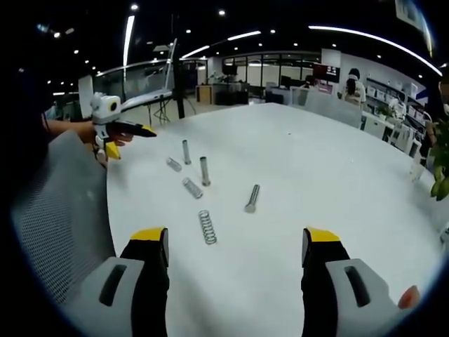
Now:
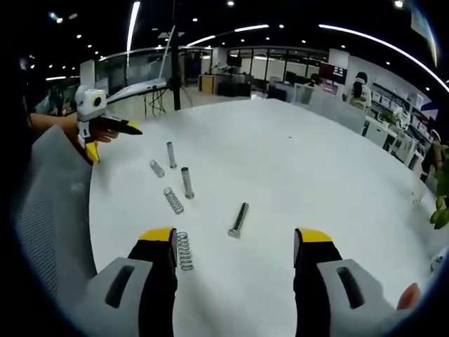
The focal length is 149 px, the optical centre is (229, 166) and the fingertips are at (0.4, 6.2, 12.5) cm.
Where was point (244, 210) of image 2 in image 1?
[256, 190]
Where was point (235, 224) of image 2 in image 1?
[250, 201]
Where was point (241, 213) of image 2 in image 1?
[254, 192]
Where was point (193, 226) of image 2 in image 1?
[213, 206]
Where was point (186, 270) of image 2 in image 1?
[210, 244]
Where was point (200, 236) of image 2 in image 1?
[220, 214]
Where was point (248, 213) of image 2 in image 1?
[259, 192]
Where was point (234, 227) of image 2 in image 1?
[250, 203]
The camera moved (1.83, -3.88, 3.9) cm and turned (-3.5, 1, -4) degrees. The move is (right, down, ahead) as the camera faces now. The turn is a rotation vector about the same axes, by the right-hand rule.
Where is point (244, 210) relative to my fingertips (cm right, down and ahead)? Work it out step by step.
In image 1: (256, 190)
Lens distortion: small
Without the rotation = (256, 190) rotated by (3.5, -1, 4) degrees = (252, 182)
Shift in y = 182 - 210 = -28 px
Pixels from centre = 182 - 166 = 16 px
Depth = (focal length × move down - pixels from centre × move ahead) / shift = (149 × (-3.88) - 16 × 3.9) / (-28) = (-578.12 - 62.4) / (-28) = -640.52 / (-28) = 22.9 cm
Right of the camera = (x - centre x) × depth / focal length = (244 - 229) × 22.9 / 149 = 2.3 cm
Down from the camera = (y - centre y) × depth / focal length = (210 - 166) × 22.9 / 149 = 6.8 cm
Offset = (right, down, depth) - fingertips = (2.3, 6.8, 22.9) - (0.4, 6.2, 12.5) = (1.9, 0.6, 10.4) cm
Between the fingers? no
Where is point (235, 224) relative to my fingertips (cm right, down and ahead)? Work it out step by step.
In image 1: (250, 201)
Lens distortion: too large to triangulate
Depth ≈ 20.2 cm
Right of the camera ≈ 0.8 cm
Down from the camera ≈ 8.2 cm
Offset = (right, down, depth) - fingertips = (0.8, 8.2, 20.2) - (0.4, 6.2, 12.5) = (0.4, 2.0, 7.7) cm
Between the fingers? no
